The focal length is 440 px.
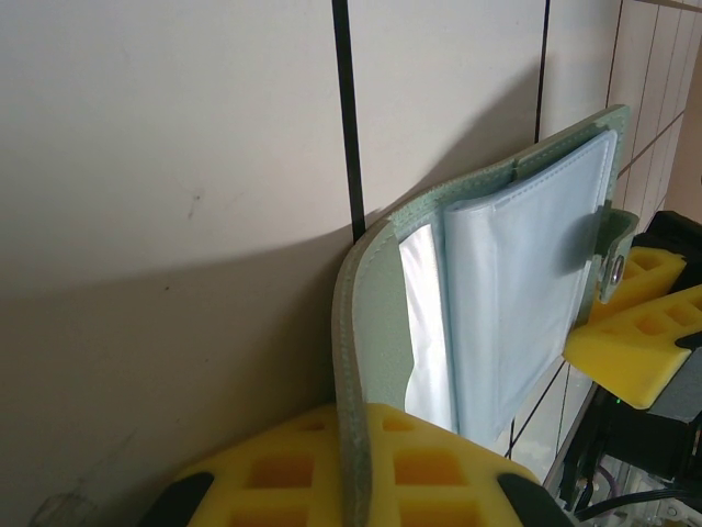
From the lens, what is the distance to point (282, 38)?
64 mm

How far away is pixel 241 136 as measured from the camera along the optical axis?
0.062m

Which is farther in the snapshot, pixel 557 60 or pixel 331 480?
pixel 557 60

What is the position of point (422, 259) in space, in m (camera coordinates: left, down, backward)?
(-0.017, -0.001, -0.100)

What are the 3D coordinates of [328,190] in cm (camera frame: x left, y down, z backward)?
(0.4, -1.4, -7.8)

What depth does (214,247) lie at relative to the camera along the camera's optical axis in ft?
0.205

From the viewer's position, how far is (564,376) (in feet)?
0.915

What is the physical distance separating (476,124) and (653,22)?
0.799 feet

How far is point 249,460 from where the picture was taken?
0.221 feet

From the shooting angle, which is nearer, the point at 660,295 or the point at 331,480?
the point at 331,480

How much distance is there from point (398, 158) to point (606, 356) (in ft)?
0.429

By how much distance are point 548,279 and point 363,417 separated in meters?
0.097

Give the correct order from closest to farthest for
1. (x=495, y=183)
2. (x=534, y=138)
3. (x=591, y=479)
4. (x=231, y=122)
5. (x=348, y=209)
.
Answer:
(x=231, y=122), (x=348, y=209), (x=495, y=183), (x=534, y=138), (x=591, y=479)

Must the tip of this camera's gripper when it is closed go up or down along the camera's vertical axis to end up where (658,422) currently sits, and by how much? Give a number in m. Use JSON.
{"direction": "down", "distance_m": 0.105}

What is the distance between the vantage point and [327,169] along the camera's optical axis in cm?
7.7

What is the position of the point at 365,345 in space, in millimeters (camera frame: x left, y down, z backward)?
(-3, 16, -86)

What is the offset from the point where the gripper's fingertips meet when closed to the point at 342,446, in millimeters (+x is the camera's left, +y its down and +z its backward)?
(2, -7, 28)

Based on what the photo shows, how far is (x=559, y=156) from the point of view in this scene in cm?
12.7

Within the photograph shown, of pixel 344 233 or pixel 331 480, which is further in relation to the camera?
pixel 344 233

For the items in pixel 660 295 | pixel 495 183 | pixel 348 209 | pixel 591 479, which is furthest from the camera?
pixel 591 479

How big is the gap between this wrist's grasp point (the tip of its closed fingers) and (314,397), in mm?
13

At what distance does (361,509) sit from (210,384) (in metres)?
0.029

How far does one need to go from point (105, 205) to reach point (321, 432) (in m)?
0.051

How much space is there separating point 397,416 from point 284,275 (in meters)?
0.035

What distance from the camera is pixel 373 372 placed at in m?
0.089

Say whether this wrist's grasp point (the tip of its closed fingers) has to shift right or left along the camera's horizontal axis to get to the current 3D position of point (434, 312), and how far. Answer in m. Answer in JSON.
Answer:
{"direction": "right", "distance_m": 0.020}

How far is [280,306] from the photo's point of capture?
7.5 cm
